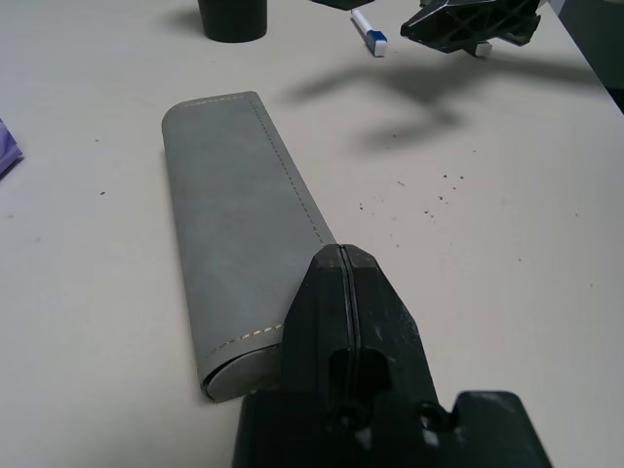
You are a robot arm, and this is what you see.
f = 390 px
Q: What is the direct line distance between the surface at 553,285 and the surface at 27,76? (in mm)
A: It's about 399 mm.
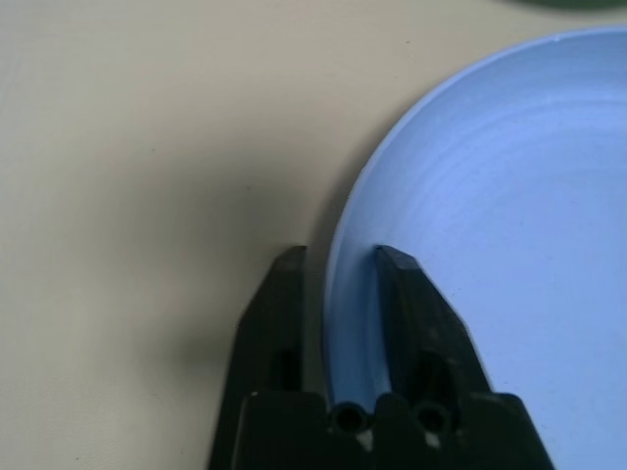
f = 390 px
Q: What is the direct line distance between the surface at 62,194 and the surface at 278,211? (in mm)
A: It's about 77 mm.
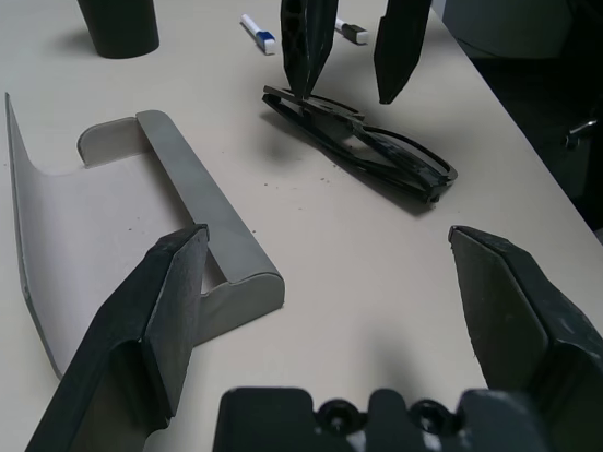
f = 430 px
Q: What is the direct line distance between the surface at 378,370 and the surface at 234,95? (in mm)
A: It's about 262 mm.
